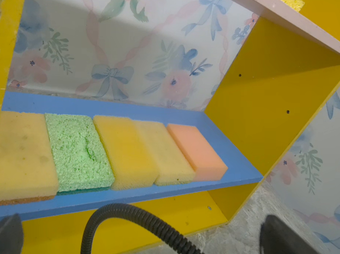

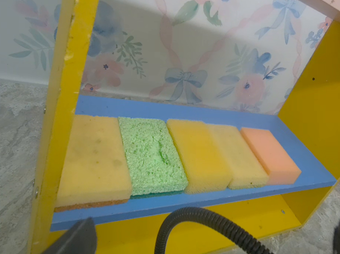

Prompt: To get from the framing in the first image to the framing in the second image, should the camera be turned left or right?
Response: left

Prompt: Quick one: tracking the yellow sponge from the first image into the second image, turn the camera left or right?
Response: right

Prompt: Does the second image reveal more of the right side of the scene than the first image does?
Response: no

